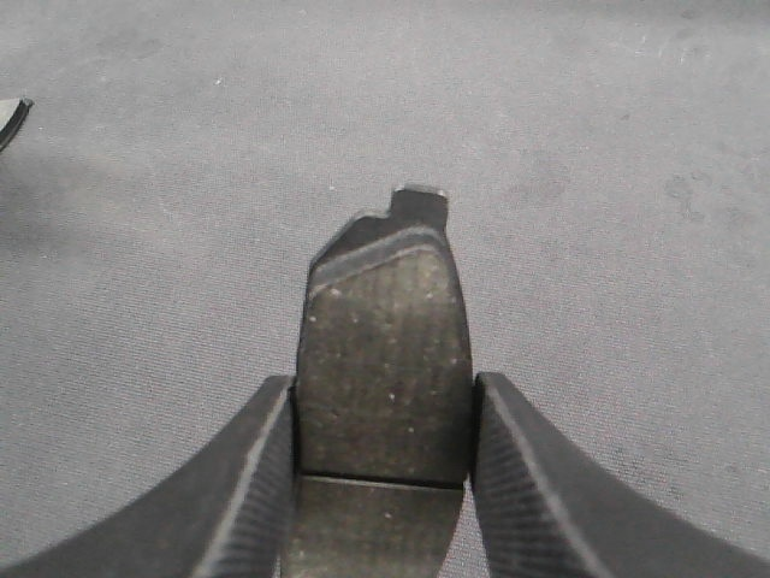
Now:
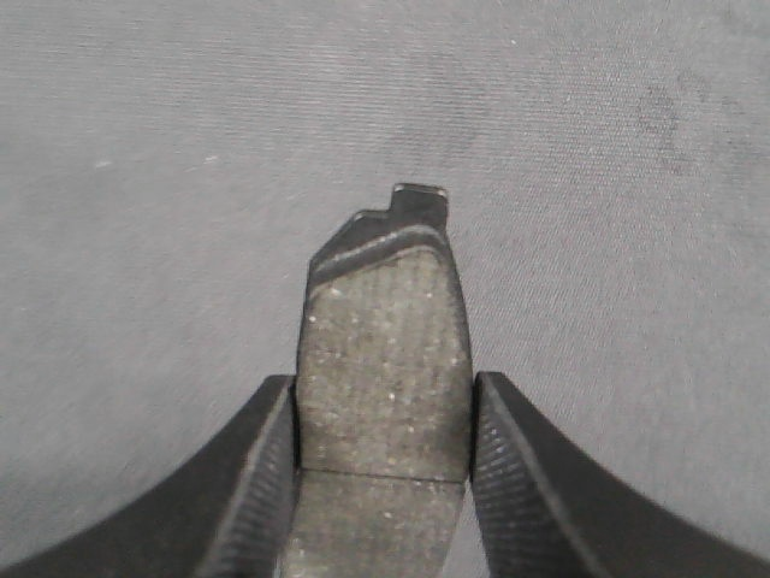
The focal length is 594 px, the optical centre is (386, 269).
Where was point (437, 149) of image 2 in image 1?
[535, 197]
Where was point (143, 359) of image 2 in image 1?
hidden
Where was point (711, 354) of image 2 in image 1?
[723, 327]
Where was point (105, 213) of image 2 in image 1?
[322, 214]
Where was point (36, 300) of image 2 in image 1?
[271, 257]
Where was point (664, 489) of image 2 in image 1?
[694, 410]
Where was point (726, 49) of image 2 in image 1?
[720, 160]
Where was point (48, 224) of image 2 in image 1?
[287, 217]
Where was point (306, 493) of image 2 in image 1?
moved
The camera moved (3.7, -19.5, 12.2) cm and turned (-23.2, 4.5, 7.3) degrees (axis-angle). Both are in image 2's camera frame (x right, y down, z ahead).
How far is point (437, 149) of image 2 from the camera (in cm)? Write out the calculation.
Same point in image 1: (535, 197)
Lens distortion: small
With the camera's turn undone = (535, 197) rotated by (23.2, -4.5, -7.3) degrees = (476, -90)
Shift in y = -90 - 149 = -239 px
Pixels from centre = -90 - 269 = -359 px
Depth = (focal length · move down - pixels from centre · move ahead) / shift = (594 · (-19.5) - (-359) · 12.2) / (-239) = (-11583 - (-4379.8)) / (-239) = -7203.2 / (-239) = 30.1 cm
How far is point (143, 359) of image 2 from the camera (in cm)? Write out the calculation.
Same point in image 1: hidden, so can't triangulate
Depth by eye ≈ 29.7 cm
